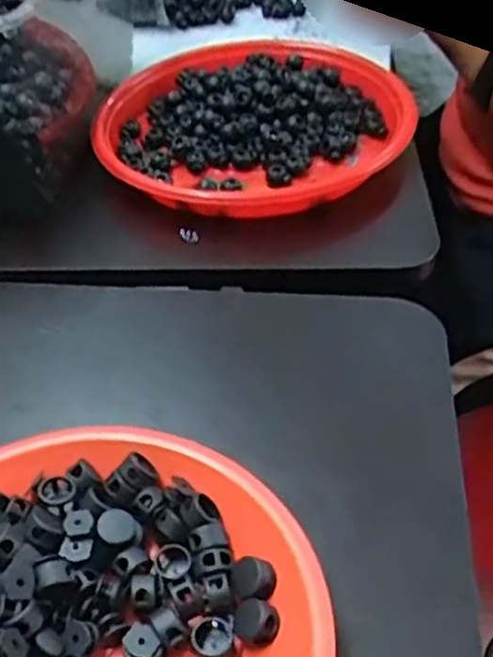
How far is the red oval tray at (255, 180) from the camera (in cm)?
53.5
